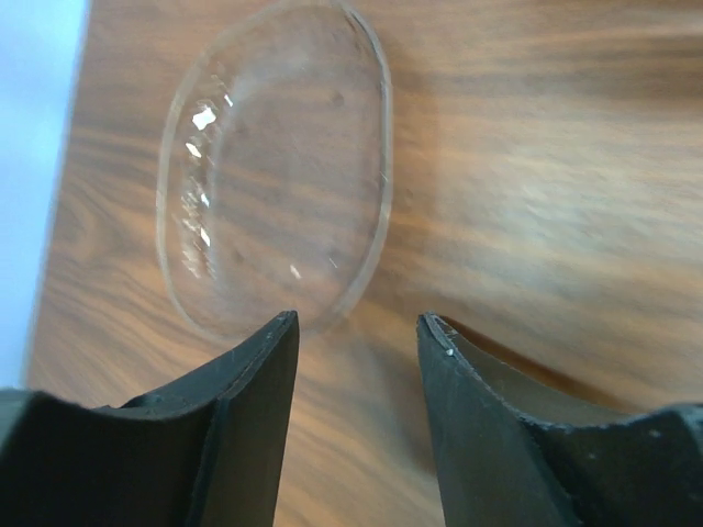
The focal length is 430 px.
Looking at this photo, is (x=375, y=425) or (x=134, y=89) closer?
(x=375, y=425)

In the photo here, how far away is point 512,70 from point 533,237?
0.055 m

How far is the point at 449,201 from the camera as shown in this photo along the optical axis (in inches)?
5.89

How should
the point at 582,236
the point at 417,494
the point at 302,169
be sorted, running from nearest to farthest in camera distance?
the point at 582,236, the point at 417,494, the point at 302,169

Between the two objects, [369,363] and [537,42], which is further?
[369,363]

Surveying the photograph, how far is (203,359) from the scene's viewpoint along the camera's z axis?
9.03 inches

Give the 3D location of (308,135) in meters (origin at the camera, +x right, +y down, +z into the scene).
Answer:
(-0.023, -0.060, 0.192)

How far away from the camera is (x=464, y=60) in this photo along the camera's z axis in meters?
0.149

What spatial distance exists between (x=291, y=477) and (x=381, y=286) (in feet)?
0.310

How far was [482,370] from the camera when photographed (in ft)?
0.304

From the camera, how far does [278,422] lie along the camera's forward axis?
117mm

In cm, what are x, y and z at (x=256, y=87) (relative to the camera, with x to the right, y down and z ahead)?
(-5.2, -9.2, 21.6)

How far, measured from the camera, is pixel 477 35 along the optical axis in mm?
147

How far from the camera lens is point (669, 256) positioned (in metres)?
0.111

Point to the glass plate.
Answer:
[276,165]

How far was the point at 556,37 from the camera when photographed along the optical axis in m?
0.131

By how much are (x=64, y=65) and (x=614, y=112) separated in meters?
0.431

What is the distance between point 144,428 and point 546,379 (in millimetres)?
113
